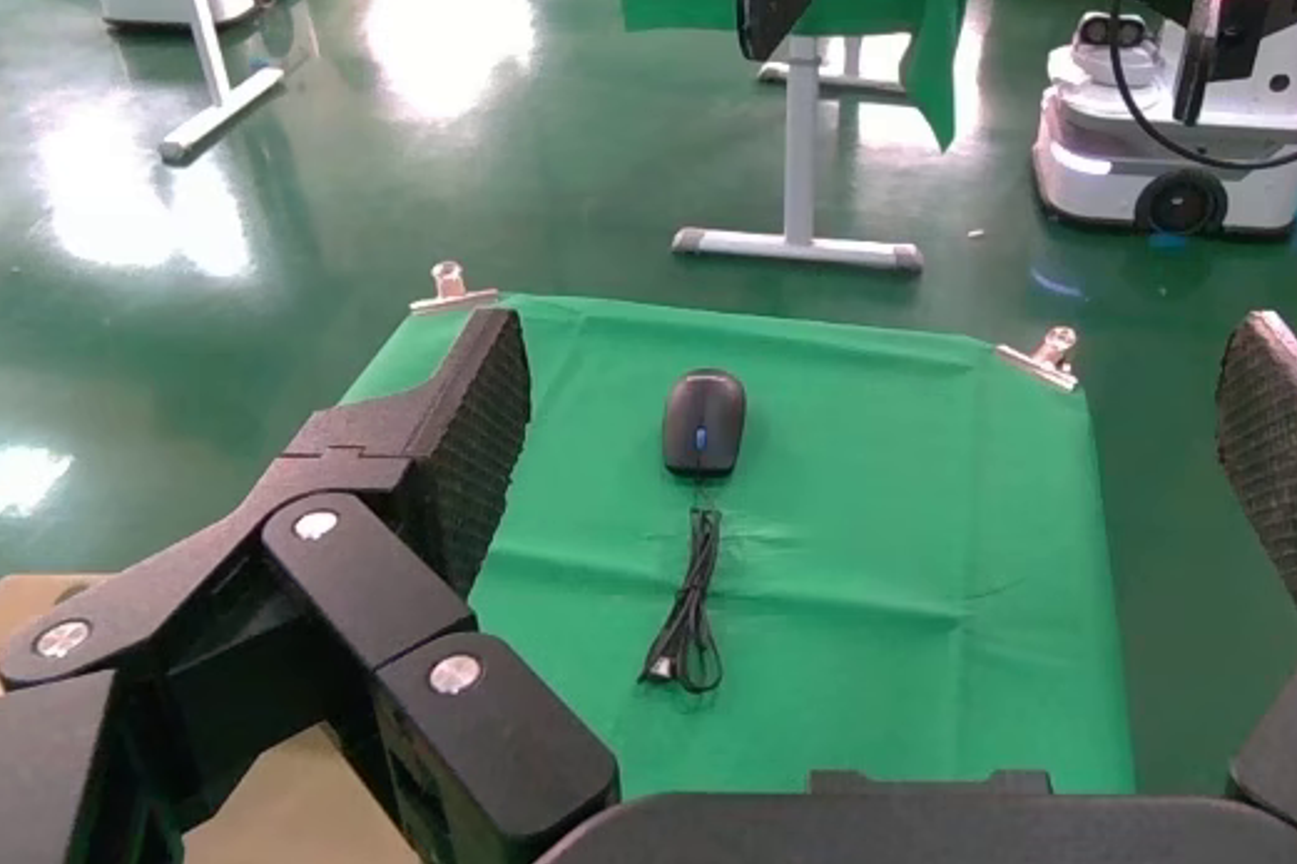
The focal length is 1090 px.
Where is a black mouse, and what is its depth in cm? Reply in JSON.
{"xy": [703, 422], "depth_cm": 80.0}
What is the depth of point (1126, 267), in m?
2.353
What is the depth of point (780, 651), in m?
0.667
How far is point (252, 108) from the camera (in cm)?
283.0
